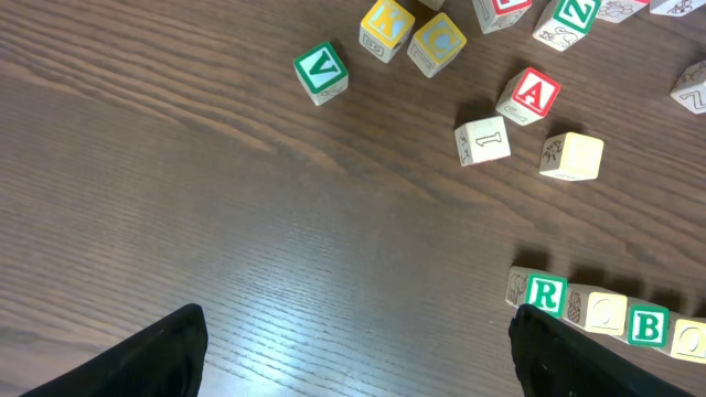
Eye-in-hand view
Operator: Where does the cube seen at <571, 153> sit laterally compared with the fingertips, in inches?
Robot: right by 6.3 inches
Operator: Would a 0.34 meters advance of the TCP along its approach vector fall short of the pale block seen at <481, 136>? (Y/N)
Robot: N
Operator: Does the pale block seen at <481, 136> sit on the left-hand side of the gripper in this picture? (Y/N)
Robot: N
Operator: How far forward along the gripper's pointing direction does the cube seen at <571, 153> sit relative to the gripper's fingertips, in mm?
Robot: 182 millimeters
